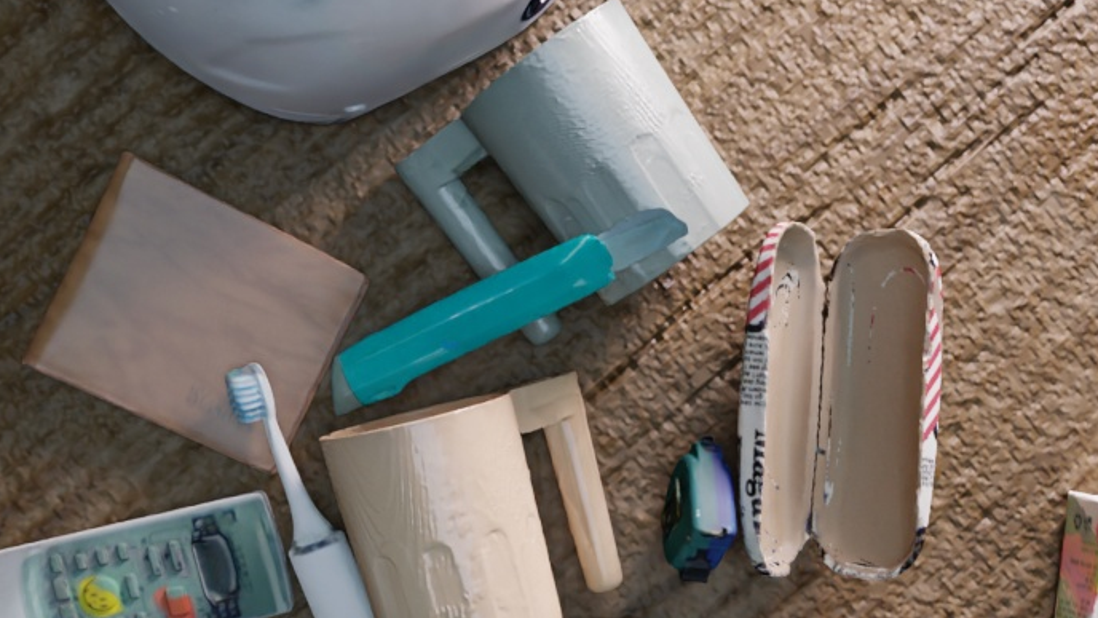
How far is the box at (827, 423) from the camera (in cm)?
66.6
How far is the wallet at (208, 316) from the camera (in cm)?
63.4
